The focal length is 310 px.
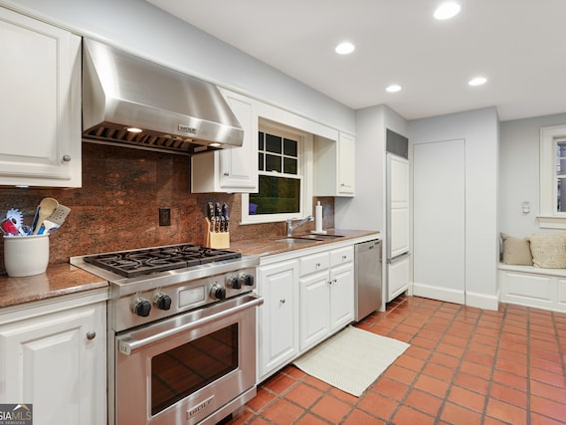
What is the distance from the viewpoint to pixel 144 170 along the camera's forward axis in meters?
2.10

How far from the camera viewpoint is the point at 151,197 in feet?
7.02

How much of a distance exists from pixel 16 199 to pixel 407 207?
3.91 m

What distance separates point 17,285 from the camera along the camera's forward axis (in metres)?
1.32

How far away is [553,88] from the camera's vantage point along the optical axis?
3.11 metres

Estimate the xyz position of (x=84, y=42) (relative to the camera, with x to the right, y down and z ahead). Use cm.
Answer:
(-99, -85, 157)

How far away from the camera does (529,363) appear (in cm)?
244

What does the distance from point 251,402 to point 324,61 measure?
2612 millimetres

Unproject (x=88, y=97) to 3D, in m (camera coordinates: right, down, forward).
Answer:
(-0.96, -0.57, 1.54)

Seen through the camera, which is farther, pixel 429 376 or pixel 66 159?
pixel 429 376

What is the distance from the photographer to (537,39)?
86.5 inches

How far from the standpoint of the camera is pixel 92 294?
4.41 feet

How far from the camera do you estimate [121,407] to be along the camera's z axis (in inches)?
54.1

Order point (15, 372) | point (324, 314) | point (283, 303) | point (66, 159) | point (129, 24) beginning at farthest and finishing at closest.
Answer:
1. point (324, 314)
2. point (283, 303)
3. point (129, 24)
4. point (66, 159)
5. point (15, 372)

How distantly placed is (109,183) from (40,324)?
0.95 metres

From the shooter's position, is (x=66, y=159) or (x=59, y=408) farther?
(x=66, y=159)

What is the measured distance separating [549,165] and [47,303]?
5327 millimetres

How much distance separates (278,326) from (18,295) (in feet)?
4.89

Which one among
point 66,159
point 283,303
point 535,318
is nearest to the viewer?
point 66,159

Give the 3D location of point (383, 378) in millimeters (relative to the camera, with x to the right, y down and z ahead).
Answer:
(732, 1208, 2252)

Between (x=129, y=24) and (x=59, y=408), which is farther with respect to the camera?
(x=129, y=24)

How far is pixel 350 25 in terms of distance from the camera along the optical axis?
2078 mm

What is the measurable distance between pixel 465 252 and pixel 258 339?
10.1 feet
